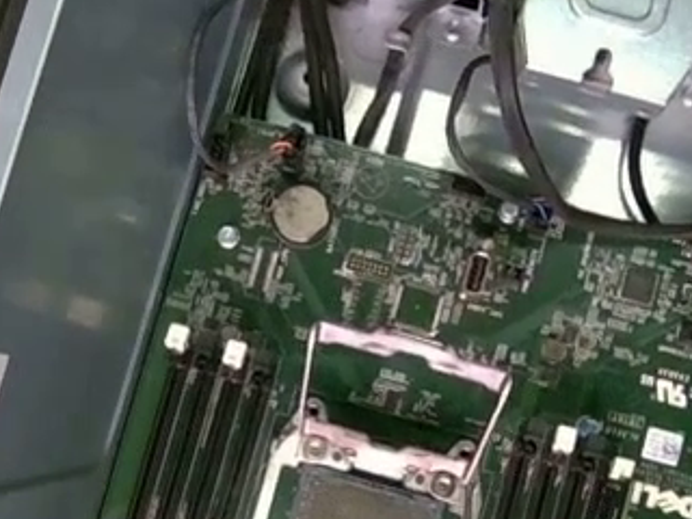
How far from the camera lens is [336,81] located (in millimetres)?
330

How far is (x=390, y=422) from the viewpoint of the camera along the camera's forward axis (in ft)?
0.980

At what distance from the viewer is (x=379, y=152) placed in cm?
31.5

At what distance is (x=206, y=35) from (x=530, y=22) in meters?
0.112

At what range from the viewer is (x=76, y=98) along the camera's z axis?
0.662ft

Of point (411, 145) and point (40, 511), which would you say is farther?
point (411, 145)

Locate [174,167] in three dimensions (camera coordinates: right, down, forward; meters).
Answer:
(-0.058, -0.030, 0.295)

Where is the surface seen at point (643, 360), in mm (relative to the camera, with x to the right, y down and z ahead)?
(106, 36, 297)

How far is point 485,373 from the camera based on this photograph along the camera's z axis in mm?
299

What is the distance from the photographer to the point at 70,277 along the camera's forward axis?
0.231 m

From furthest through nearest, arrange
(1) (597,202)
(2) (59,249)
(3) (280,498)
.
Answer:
(1) (597,202), (3) (280,498), (2) (59,249)

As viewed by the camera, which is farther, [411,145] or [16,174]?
[411,145]

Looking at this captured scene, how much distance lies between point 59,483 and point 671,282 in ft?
0.713

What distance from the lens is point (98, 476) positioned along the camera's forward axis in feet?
0.955

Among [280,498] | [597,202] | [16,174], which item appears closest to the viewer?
[16,174]

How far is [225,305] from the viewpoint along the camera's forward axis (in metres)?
0.309

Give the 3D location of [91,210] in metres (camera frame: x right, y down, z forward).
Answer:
(-0.068, -0.013, 0.234)

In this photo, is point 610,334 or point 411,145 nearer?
point 610,334

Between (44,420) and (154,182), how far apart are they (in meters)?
0.084

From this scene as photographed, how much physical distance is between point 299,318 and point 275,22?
117 millimetres

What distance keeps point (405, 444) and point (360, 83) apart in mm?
139

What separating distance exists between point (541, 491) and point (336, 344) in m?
0.088

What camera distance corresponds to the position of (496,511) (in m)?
0.287
